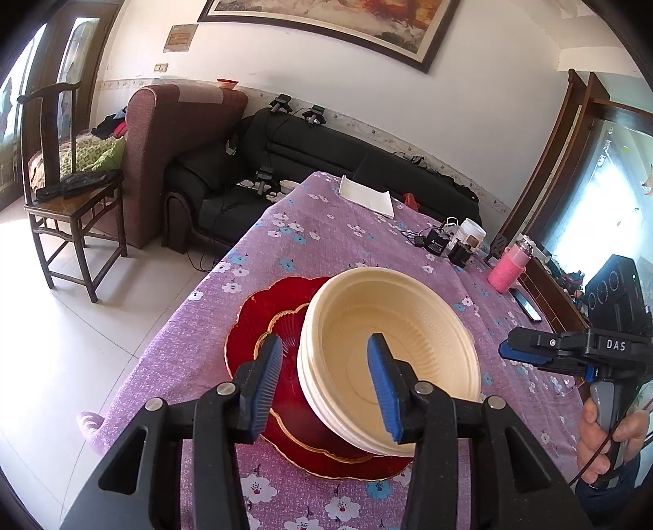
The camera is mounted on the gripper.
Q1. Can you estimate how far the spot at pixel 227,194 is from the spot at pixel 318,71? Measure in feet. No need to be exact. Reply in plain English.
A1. Estimated: 4 feet.

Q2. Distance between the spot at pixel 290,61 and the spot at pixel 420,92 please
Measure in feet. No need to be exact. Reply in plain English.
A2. Around 3 feet, point to point.

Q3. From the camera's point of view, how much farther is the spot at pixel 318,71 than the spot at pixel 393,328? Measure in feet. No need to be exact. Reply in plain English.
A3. 4 feet, approximately.

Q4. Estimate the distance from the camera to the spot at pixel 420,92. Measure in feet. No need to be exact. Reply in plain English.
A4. 5 feet from the camera.

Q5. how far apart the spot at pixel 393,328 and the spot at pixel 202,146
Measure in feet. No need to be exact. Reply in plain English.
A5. My estimate is 5 feet.

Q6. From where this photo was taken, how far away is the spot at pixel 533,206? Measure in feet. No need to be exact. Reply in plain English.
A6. I'd say 5 feet.

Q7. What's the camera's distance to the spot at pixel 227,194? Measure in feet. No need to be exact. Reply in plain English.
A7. About 4 feet.

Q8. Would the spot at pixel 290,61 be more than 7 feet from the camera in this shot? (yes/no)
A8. no

